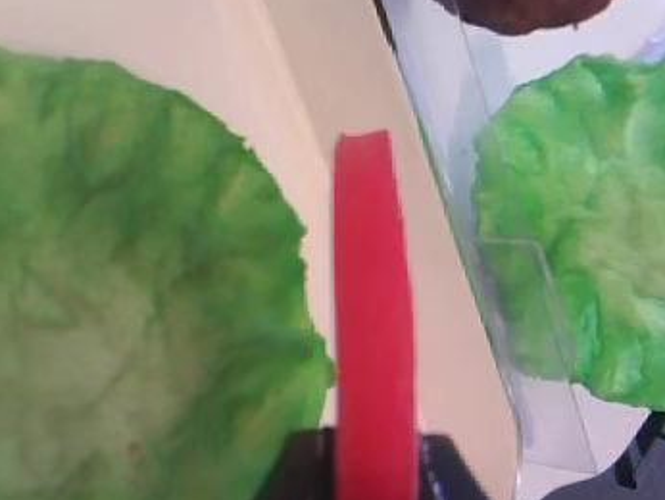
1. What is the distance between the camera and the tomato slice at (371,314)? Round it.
4 inches
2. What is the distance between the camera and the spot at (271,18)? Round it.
8 inches
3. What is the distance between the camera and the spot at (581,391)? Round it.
13 inches
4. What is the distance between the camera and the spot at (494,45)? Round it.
11 inches
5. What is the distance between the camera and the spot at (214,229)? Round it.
7 inches
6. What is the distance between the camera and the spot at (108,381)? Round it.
6 inches
